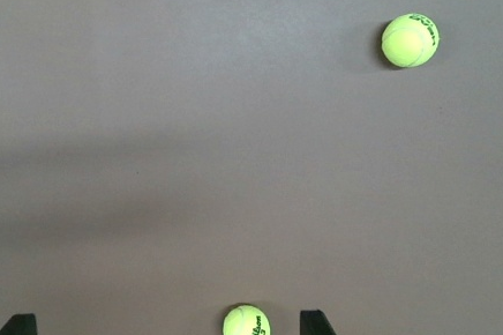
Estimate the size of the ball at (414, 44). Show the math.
Physical size ≈ 6.5 cm
Edges: (391, 22), (428, 58)
Apparent size = √((428 - 391)² + (58 - 22)²) = 52 px
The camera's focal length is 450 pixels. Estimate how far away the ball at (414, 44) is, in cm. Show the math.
Distance from the camera = focal length × physical size / apparent size = 450 × 6.5 / 52 = 56.2 cm
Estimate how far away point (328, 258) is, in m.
0.657
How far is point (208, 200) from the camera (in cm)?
64.0
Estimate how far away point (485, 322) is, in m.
0.679
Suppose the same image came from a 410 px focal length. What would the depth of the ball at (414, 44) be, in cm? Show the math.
Distance from the camera = focal length × physical size / apparent size = 410 × 6.5 / 52 = 51.2 cm
